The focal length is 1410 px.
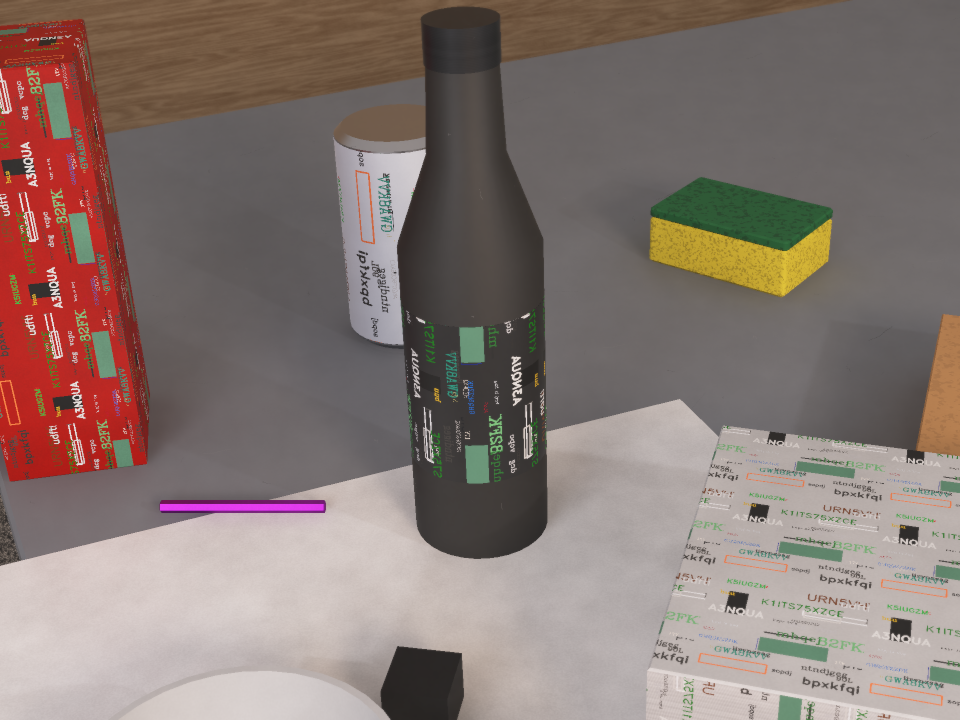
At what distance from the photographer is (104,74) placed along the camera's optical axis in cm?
296.7

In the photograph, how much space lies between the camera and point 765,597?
49.4 centimetres

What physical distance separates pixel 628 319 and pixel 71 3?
2371 mm

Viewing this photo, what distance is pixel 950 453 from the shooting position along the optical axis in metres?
0.61

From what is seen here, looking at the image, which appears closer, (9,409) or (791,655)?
(791,655)

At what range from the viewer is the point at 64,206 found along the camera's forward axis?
2.040ft

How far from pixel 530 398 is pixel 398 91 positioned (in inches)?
25.04

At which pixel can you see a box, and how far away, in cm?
[62,269], 63.6 cm

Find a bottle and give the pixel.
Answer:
[472, 307]

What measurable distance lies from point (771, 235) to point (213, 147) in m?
0.46

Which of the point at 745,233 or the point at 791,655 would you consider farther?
the point at 745,233

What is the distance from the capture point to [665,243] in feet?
2.81

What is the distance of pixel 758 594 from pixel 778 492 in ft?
0.21

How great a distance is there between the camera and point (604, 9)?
3.43 meters

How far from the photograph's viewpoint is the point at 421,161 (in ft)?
2.40

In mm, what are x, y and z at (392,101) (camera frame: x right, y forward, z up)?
(-71, 1150, 211)

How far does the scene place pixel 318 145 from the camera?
1068 mm

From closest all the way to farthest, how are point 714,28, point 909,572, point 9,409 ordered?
point 909,572 < point 9,409 < point 714,28

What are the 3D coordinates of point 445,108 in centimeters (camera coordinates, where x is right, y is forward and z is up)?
(-1.3, 53.3, 9.5)
